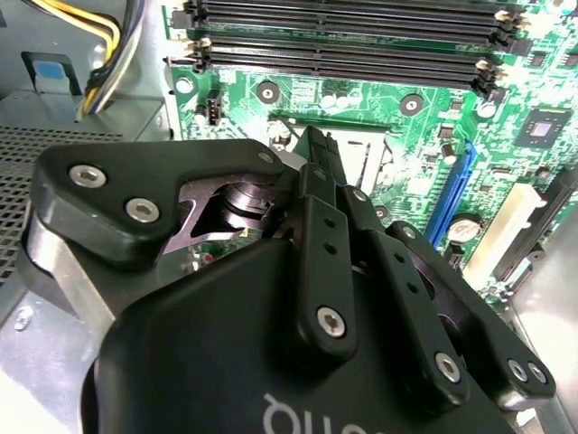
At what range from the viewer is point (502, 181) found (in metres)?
0.215

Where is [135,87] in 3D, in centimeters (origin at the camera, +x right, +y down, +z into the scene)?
(-8.5, -7.1, 19.8)

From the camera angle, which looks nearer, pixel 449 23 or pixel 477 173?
pixel 449 23

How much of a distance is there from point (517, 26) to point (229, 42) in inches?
4.88

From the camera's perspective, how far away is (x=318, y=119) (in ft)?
0.641

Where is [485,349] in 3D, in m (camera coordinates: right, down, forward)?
(0.053, 0.036, 0.094)

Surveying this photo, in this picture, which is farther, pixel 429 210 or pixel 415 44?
pixel 429 210

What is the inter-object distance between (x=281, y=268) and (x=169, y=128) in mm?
157

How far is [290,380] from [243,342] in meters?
0.011

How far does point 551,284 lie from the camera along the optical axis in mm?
251

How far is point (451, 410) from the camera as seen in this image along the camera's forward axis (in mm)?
69

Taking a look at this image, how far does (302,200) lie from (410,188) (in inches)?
5.34

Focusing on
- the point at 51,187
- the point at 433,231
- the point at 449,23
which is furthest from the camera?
the point at 433,231

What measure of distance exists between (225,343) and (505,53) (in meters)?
0.173

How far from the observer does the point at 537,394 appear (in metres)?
0.086

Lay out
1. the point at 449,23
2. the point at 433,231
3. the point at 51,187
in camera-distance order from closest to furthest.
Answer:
the point at 51,187, the point at 449,23, the point at 433,231

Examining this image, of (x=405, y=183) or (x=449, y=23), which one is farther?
(x=405, y=183)

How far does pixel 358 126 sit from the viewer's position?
0.196 meters

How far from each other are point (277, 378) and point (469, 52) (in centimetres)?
17.2

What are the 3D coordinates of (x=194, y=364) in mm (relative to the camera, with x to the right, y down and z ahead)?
(-15, 24, 57)

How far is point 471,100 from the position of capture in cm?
18.3

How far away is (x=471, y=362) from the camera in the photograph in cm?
9.6

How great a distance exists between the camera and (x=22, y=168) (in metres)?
0.149
